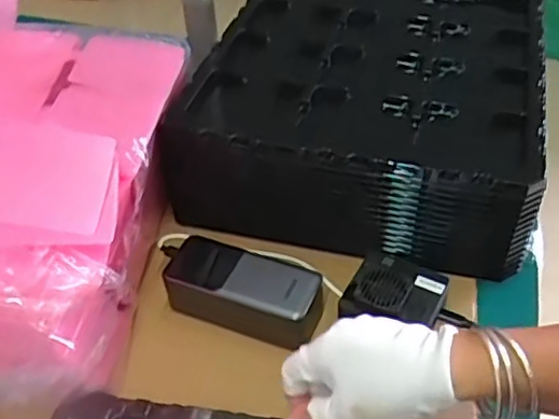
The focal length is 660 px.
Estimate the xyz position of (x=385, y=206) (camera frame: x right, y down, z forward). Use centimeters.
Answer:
(9.4, -0.3, 58.0)

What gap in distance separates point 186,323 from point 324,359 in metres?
0.179

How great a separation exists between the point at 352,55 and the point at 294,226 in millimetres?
201

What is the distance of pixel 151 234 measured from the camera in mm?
653

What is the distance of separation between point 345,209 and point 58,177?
9.63 inches

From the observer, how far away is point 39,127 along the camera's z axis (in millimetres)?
487

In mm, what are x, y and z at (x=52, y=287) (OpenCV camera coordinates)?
(-153, 53, 463)

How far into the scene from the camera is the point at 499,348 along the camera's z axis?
42.4cm

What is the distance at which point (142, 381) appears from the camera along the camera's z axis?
1.789 ft

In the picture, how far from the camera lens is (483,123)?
61.7 centimetres

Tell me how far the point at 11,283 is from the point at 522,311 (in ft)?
1.401

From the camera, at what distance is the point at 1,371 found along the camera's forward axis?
476 millimetres

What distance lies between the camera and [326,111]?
0.637 m

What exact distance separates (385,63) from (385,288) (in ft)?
0.859

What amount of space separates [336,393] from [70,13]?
246.8 centimetres

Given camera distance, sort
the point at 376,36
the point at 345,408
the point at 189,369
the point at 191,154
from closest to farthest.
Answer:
1. the point at 345,408
2. the point at 189,369
3. the point at 191,154
4. the point at 376,36

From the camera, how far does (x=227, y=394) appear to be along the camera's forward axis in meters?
0.533

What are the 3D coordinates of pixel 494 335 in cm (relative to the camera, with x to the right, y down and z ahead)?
(14.3, 8.4, 42.7)

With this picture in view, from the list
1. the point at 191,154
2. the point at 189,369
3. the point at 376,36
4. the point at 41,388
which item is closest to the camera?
the point at 41,388

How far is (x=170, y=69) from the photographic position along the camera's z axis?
64.8 centimetres

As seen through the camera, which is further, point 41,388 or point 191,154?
point 191,154

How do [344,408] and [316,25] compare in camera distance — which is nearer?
[344,408]

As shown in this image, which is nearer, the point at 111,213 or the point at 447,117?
the point at 111,213
